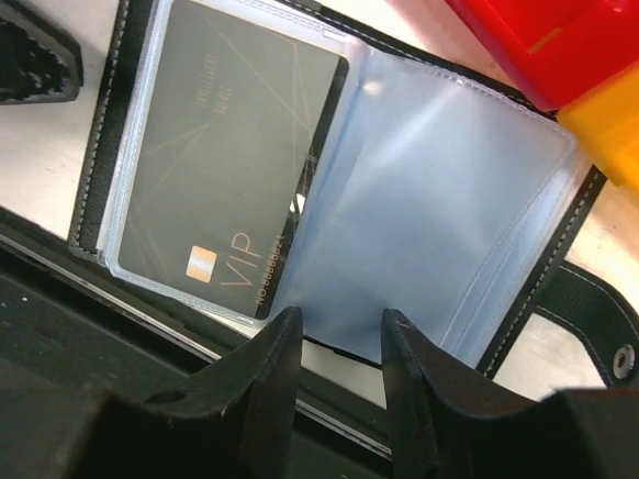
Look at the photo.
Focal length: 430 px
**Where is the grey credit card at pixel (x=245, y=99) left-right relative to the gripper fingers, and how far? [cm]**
I'd say 2.8 cm left.

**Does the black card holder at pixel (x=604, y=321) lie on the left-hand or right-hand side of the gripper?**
Right, judging by the image.

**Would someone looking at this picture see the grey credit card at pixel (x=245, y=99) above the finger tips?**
Yes.

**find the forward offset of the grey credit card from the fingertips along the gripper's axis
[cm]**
Looks like 3.8 cm.

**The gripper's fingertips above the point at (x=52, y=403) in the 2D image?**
Yes.

